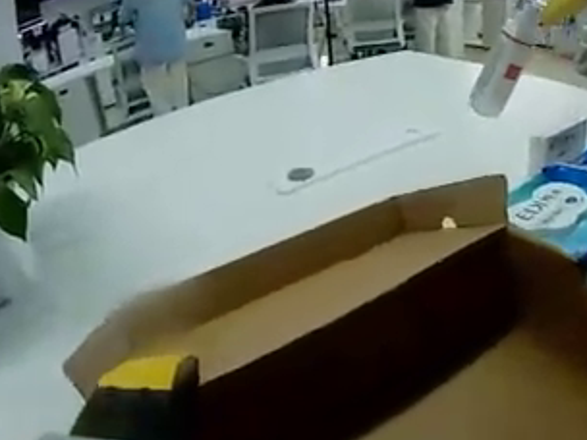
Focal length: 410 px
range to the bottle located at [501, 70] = 0.306 metres
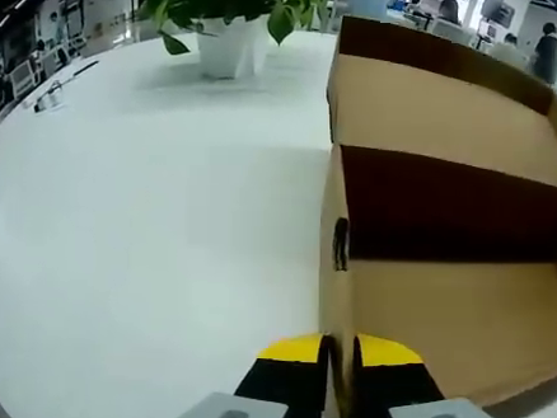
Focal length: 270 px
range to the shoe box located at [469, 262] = 0.181 metres
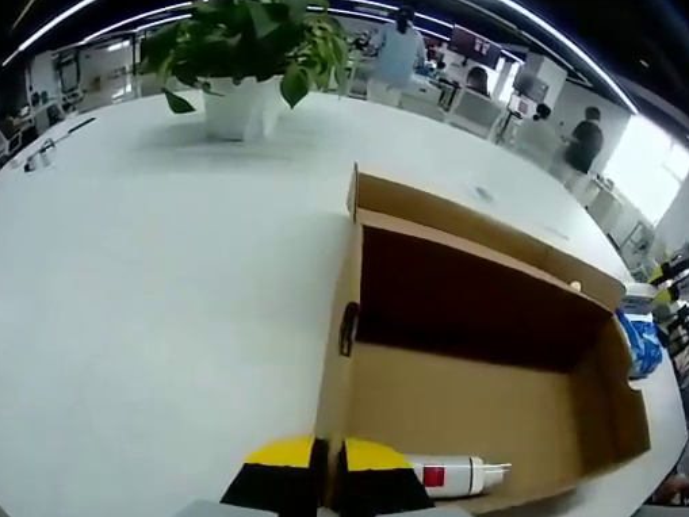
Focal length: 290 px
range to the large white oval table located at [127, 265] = 0.228 metres
